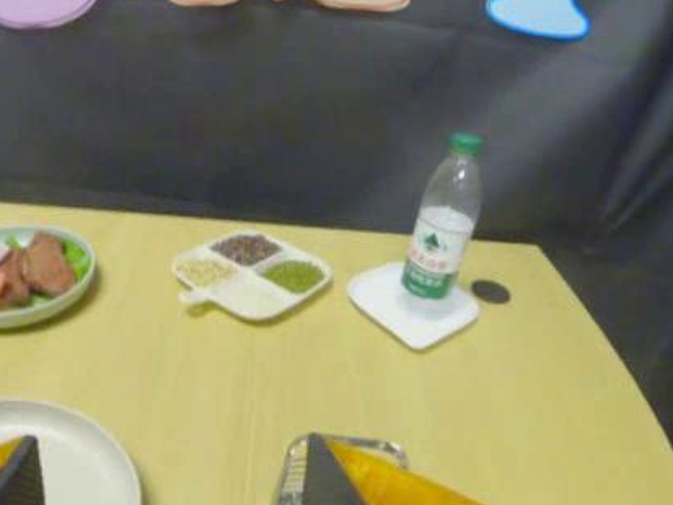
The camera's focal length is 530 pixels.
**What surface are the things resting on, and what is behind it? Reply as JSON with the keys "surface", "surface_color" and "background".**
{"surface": "table", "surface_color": "light yellow wood tone", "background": "dark cloth-like backdrop"}

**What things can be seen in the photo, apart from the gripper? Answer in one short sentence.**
There's a plastic bottle on a white plate, a divided dish of grains or beans, a bowl of meat and greens, an empty-looking white plate and a partly hidden metallic object, on a table before a dark backdrop.

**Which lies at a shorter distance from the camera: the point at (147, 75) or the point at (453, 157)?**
Of the point at (147, 75) and the point at (453, 157), the camera is closer to the point at (453, 157).

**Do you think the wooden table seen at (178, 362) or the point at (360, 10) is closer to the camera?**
Between the wooden table seen at (178, 362) and the point at (360, 10), the lens is nearest to the wooden table seen at (178, 362).

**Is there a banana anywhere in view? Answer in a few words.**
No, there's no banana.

